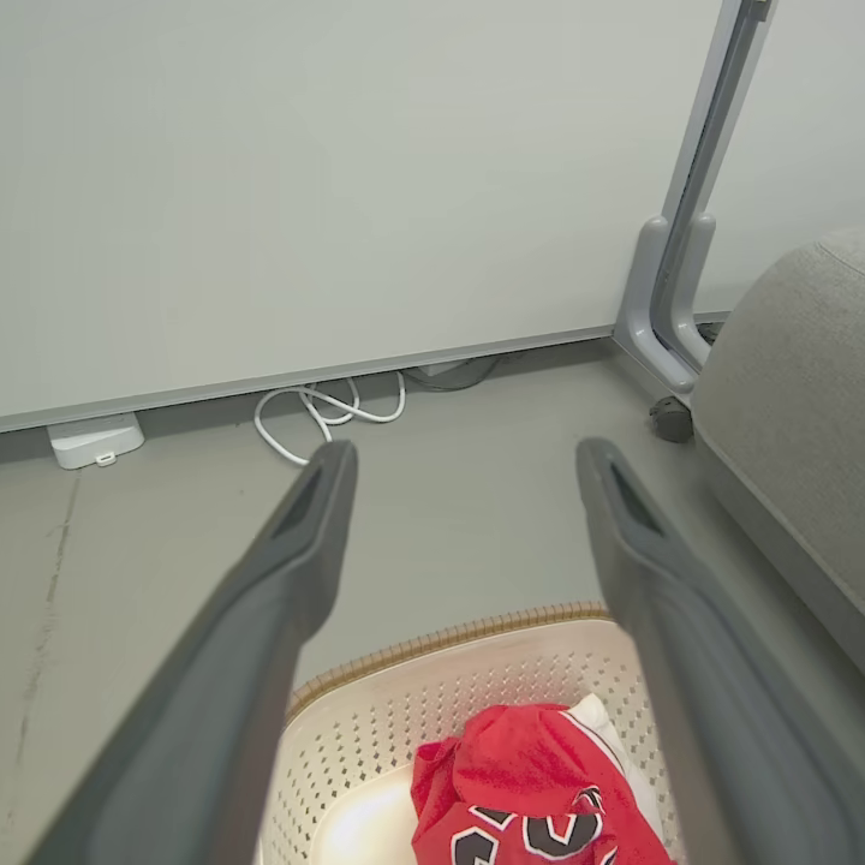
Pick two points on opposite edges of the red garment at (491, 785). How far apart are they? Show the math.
Actual size: about 15.5 cm
Endpoints: (412, 785), (627, 785)
Apparent size = 627 - 412 = 215 px
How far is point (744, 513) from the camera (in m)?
0.60
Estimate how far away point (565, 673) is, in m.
0.44
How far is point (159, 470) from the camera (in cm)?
67.4
